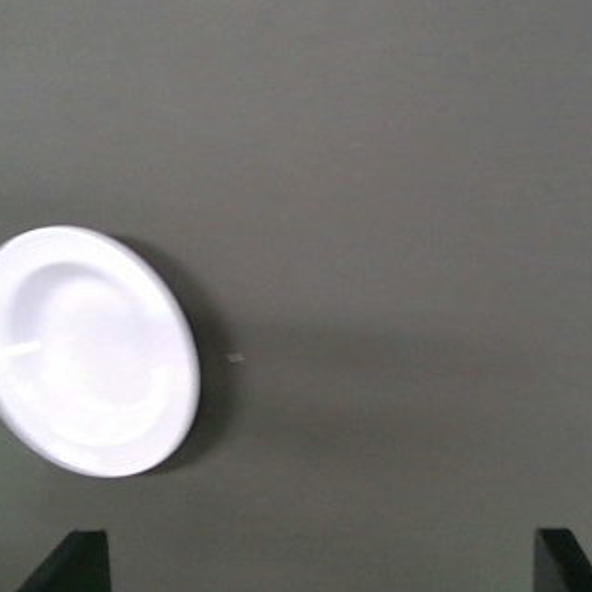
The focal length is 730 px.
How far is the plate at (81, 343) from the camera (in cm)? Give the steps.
True size ≈ 21.8 cm
Opposite edges: (25, 235), (142, 470)
Size in the image = √((142 - 25)² + (470 - 235)²) = 263 px
Depth = focal length × true size / size in the image = 730 × 21.8 / 263 = 60.5 cm
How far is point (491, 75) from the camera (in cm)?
47.2
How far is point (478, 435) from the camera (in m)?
0.546
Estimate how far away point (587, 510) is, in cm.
53.5
